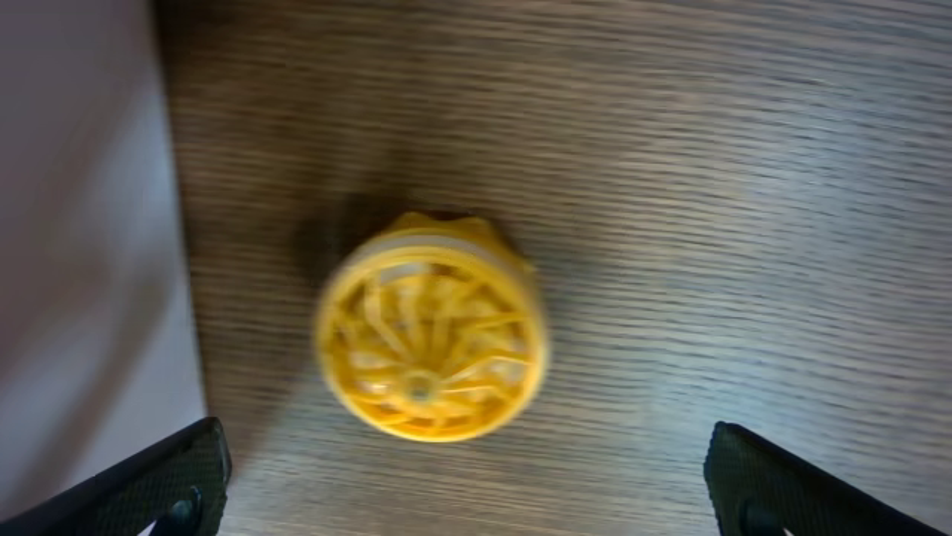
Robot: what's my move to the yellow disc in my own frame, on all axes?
left: 0.8 centimetres; up: 1.5 centimetres; forward: 1.6 centimetres
